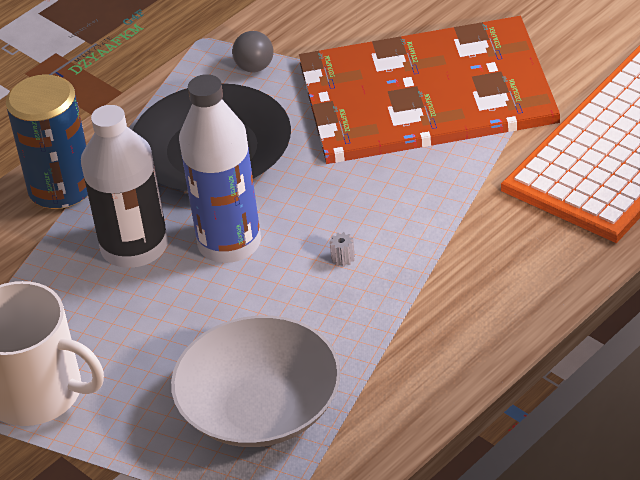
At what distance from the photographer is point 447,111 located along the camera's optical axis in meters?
2.027

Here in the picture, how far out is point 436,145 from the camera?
2011mm

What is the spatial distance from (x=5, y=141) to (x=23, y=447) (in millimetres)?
632

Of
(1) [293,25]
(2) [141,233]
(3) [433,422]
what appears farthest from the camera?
(1) [293,25]

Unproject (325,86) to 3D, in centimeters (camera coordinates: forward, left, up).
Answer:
(207.0, -0.6, 15.6)

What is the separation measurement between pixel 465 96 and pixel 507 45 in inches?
3.53

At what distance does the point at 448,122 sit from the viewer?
2.015m

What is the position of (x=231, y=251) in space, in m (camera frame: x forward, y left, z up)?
(1.907, 0.083, -0.011)

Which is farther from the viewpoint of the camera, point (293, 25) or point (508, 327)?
point (293, 25)

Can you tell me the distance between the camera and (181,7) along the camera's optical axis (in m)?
3.380

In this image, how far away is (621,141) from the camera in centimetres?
196.9

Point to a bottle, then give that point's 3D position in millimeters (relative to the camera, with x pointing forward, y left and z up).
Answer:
(218, 175), at (1840, 92, 58)

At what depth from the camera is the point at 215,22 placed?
334.3 centimetres

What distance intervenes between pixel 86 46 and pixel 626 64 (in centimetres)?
145.2

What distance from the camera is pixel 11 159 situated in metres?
3.140

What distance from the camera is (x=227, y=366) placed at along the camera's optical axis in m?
1.805

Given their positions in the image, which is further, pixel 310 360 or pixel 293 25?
pixel 293 25

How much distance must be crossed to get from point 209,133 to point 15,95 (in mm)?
223
